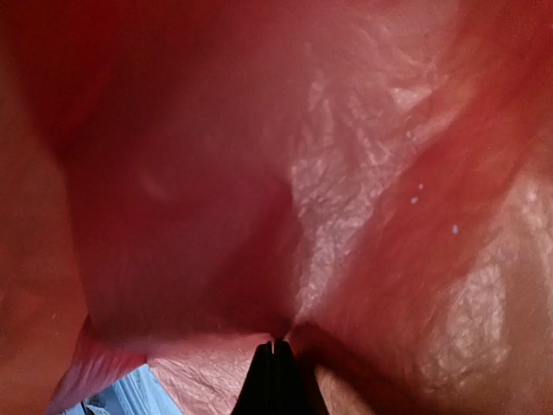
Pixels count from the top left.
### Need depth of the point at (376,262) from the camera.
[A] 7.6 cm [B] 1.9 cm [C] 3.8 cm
[A] 7.6 cm

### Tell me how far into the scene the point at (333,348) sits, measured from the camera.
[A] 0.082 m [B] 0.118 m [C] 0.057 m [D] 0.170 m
[A] 0.082 m

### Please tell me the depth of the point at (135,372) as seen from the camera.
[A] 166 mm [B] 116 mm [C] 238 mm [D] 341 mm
[C] 238 mm

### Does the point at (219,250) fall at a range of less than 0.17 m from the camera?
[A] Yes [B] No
[A] Yes

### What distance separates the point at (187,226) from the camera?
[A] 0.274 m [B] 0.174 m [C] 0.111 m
[C] 0.111 m

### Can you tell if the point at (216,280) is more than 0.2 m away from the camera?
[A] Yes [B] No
[B] No

